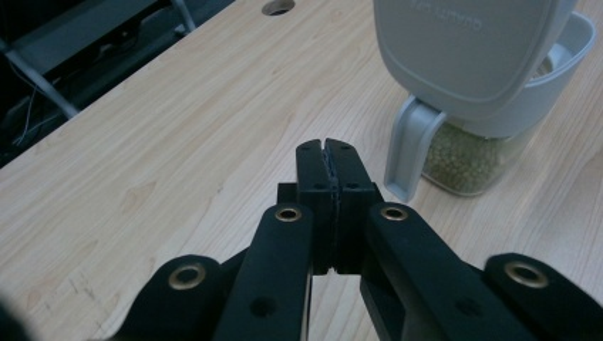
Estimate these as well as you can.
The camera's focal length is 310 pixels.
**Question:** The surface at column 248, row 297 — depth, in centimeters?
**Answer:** 5.3

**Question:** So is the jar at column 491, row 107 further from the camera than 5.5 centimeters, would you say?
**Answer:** Yes.

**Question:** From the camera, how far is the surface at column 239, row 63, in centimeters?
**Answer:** 39.4

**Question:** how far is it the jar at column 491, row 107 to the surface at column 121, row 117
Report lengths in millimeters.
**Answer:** 383

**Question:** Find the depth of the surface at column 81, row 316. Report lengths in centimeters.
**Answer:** 23.0

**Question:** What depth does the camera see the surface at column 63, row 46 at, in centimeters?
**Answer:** 146.3

